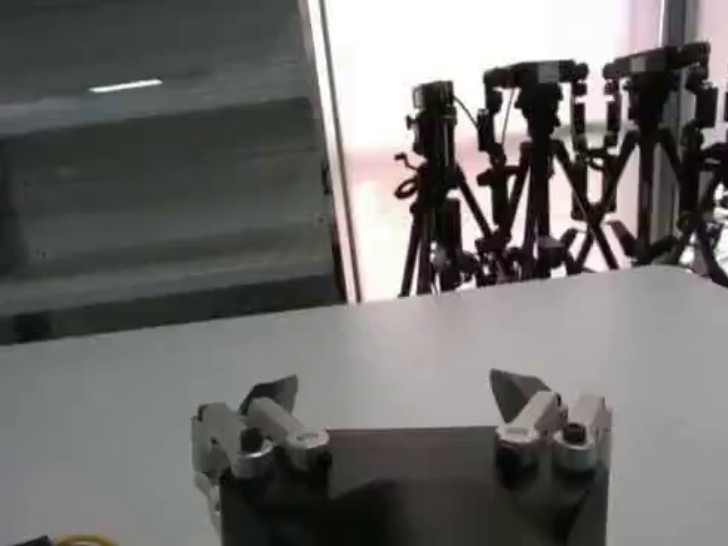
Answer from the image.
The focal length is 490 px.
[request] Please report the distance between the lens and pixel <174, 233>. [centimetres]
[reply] Around 140.0 centimetres.
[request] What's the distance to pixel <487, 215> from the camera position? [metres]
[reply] Around 1.217 metres.
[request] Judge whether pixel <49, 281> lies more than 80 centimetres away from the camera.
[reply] Yes.
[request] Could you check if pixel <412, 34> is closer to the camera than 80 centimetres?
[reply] No.
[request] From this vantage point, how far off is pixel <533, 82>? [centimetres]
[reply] Around 110.4 centimetres.
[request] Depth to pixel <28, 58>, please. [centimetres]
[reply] Around 131.3 centimetres.
